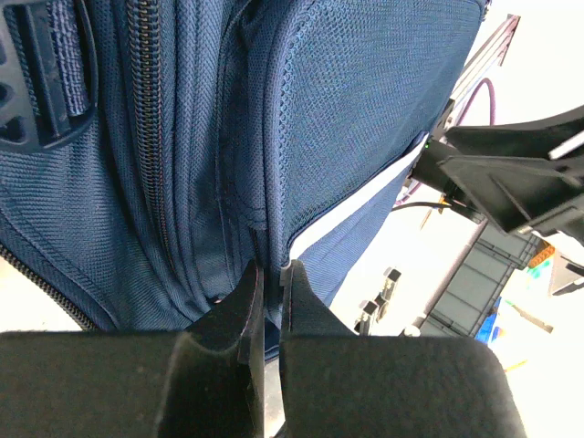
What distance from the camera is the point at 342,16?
11.4 cm

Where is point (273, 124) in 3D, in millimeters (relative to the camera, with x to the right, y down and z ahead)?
(-7, -30, 109)

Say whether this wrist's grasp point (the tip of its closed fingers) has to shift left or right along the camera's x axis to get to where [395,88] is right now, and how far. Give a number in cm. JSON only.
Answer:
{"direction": "right", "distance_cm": 5.5}

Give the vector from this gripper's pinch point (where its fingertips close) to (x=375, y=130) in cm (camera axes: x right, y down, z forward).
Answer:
(4.7, -6.5, 2.9)

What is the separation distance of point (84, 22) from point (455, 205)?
0.472m

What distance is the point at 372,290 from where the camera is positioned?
87.4 centimetres

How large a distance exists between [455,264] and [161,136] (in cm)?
274.6

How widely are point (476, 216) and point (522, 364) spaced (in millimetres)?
2553

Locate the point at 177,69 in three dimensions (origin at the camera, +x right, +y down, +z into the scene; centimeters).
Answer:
(-3.3, -4.3, 9.9)

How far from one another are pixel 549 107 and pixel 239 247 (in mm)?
755

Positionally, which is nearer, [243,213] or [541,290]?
[243,213]

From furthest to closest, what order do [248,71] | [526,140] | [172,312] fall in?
1. [526,140]
2. [172,312]
3. [248,71]

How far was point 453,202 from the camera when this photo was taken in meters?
0.478

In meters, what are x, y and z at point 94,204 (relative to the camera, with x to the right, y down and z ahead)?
(-0.066, -0.006, 0.117)

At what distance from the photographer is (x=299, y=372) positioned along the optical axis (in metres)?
0.032

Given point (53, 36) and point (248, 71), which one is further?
point (248, 71)

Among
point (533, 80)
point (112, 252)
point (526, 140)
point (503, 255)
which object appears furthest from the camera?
point (503, 255)

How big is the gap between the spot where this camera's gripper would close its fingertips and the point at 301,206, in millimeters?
27

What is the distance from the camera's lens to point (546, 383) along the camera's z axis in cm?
236.4

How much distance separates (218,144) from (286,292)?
0.179 feet

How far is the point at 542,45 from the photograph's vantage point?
59.0cm

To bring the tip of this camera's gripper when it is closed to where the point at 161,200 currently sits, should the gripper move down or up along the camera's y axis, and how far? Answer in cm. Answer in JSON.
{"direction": "up", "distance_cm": 2.7}

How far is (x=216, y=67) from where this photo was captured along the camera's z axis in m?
0.104

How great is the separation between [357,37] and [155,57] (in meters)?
0.070

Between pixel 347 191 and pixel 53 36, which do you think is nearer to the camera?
pixel 53 36

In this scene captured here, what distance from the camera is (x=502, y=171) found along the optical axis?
0.277 m

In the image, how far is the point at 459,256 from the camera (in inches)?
101.91
